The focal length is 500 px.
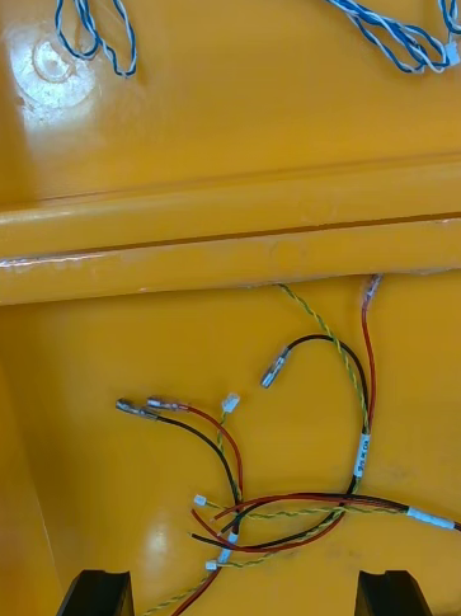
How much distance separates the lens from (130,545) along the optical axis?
0.272 metres

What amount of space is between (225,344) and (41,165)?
116 millimetres

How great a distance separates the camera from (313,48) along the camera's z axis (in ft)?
0.676

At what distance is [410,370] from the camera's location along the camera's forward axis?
0.231 m

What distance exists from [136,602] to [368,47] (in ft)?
1.005

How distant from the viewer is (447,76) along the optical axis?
20.2cm

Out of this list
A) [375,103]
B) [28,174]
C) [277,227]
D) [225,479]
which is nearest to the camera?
[277,227]

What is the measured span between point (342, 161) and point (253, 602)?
0.238 meters

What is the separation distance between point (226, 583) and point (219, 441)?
90 millimetres

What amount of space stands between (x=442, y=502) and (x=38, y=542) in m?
0.221

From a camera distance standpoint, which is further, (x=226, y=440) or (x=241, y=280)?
(x=226, y=440)

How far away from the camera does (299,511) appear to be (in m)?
0.254

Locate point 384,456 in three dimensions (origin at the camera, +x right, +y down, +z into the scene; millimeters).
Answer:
(76, 74, 242)

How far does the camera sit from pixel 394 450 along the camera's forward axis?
0.241 m

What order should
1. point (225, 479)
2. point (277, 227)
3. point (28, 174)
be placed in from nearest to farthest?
point (277, 227), point (28, 174), point (225, 479)

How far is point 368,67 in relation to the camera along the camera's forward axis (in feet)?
0.673

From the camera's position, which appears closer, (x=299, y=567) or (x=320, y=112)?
(x=320, y=112)

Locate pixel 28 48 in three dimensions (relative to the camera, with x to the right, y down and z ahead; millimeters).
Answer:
(-85, -109, 220)

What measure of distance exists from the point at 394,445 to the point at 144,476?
13.0cm

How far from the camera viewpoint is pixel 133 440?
256 millimetres

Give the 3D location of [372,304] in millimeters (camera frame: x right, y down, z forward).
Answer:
(64, -2, 226)

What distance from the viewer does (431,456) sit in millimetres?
239
